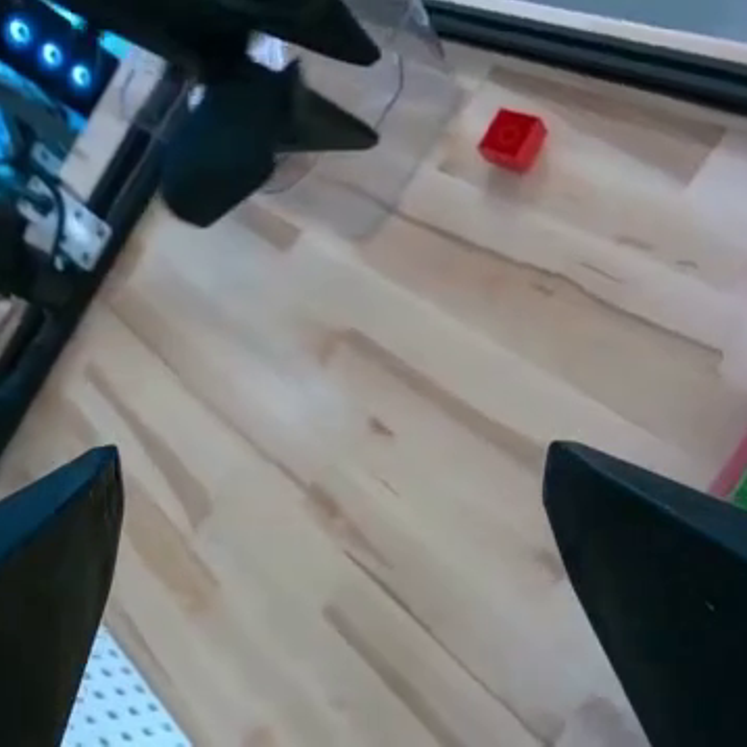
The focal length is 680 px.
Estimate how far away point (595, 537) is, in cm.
9.2
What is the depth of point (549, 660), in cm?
37.8
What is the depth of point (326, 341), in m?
0.525
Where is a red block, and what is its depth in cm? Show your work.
Location: (512, 134)
Edge pixels: (500, 168), (527, 114)
Span in pixels = √((527 - 500)² + (168 - 114)²) = 60 px
Real span ≈ 3.9 cm
Distance = focal length · real span / span in pixels = 680 · 3.9 / 60 = 44.2 cm
